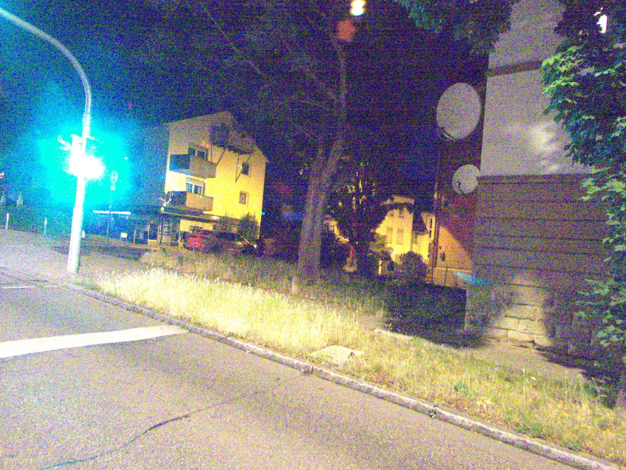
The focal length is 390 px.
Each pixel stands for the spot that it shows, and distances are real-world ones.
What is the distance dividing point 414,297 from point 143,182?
26.9 metres

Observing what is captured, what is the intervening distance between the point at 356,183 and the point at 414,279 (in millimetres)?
9123

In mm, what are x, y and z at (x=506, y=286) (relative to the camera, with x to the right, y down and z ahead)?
(3508, 902, 6782)

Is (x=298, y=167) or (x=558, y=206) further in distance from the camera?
(x=298, y=167)

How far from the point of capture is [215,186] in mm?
33938

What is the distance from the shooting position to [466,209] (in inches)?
785

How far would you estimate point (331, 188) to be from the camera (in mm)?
12305

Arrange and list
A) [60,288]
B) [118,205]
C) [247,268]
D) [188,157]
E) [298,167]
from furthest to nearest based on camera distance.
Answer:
[118,205], [188,157], [298,167], [247,268], [60,288]

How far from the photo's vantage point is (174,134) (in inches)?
1201

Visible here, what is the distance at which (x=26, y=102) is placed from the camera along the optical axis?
78.1 ft

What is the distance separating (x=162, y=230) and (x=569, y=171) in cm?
2874

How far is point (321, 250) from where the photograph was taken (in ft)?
39.9

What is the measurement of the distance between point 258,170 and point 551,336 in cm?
3416

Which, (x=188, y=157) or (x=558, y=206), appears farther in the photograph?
(x=188, y=157)

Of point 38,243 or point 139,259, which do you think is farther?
point 38,243

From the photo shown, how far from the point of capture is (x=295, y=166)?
23.2 m

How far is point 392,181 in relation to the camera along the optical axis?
20601 millimetres

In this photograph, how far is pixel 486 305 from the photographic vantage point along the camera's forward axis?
22.6ft

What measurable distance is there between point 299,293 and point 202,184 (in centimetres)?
2534

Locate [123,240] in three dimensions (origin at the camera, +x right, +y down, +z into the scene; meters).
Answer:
(-13.16, 0.39, 27.78)

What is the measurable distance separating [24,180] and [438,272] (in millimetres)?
52943

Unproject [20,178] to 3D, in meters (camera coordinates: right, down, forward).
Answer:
(-35.91, -6.71, 50.18)

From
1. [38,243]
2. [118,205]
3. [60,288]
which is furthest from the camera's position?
[118,205]
